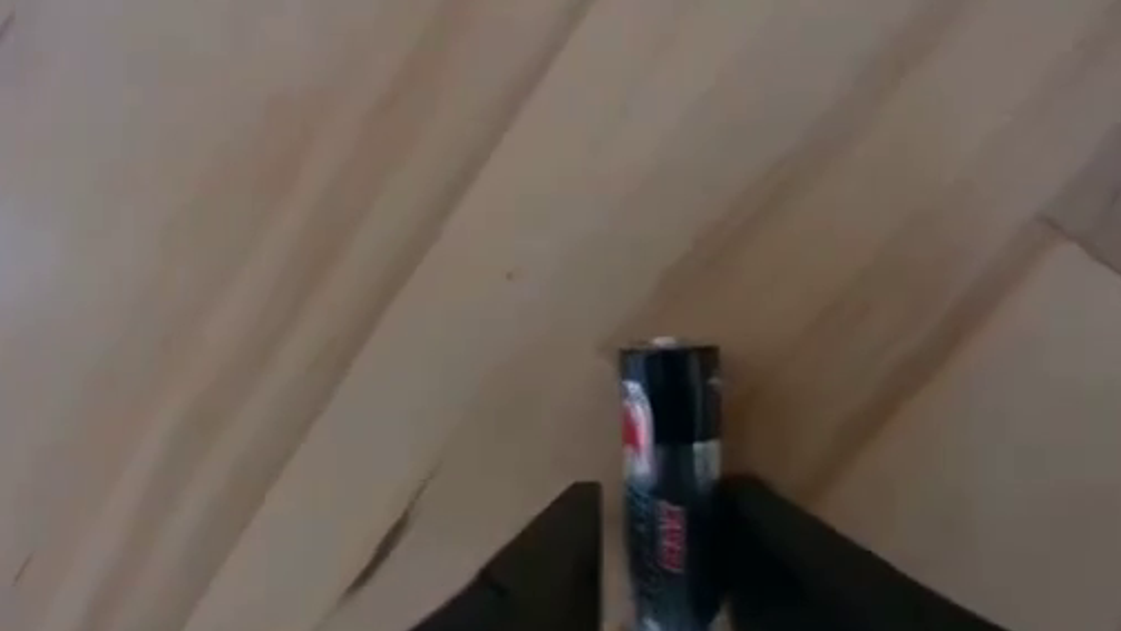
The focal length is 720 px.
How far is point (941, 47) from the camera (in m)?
0.09
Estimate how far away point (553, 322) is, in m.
0.11
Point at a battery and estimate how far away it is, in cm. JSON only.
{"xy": [667, 369], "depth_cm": 9.2}
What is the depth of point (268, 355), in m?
0.12
